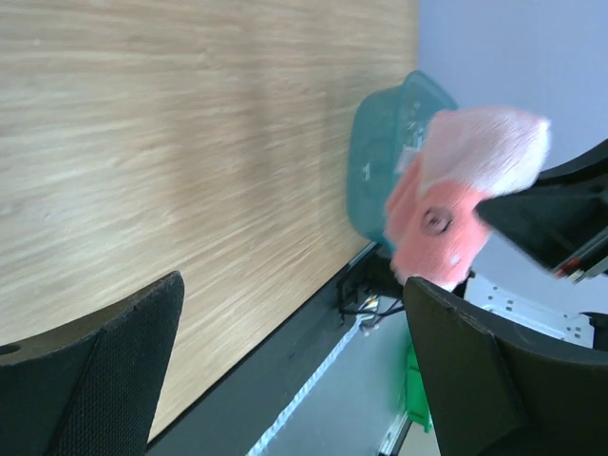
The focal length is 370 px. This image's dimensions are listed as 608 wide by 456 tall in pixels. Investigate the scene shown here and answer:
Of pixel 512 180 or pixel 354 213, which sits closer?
pixel 512 180

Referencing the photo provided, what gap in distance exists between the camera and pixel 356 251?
58.0cm

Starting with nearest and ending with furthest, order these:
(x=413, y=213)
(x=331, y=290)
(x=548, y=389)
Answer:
(x=548, y=389) < (x=413, y=213) < (x=331, y=290)

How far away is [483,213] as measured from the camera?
0.264m

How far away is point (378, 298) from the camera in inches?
24.85

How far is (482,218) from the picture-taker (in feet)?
0.872

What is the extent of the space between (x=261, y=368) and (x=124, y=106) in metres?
0.290

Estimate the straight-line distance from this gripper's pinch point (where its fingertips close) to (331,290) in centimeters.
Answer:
37.7

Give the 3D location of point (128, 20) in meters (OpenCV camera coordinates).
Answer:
(-0.112, -0.133, 0.234)

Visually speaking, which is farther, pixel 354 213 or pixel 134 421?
pixel 354 213

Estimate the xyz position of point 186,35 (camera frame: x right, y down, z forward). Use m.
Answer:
(-0.087, -0.143, 0.272)

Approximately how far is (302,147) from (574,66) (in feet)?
1.684

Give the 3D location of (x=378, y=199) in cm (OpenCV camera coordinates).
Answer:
(10.0, -4.2, 50.8)

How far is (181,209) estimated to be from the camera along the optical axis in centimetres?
29.1

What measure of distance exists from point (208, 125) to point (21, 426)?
0.882ft

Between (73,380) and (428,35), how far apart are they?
0.792 meters

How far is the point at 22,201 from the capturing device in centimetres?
19.9

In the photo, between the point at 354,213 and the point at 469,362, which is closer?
the point at 469,362

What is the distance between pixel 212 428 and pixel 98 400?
0.306 meters

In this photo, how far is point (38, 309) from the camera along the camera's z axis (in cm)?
21.3

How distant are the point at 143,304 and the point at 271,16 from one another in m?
0.327

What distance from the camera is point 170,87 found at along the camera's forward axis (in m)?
0.267

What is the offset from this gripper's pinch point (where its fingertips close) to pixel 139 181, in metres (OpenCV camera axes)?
(-0.111, -0.052, 0.107)

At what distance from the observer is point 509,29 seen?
0.631 meters

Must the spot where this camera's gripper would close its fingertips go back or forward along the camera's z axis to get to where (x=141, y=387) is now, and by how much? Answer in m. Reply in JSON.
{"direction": "back", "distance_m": 0.043}

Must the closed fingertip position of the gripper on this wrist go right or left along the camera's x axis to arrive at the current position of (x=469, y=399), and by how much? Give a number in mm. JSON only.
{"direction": "right", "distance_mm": 45}

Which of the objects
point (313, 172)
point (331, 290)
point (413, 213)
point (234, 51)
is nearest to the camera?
point (413, 213)
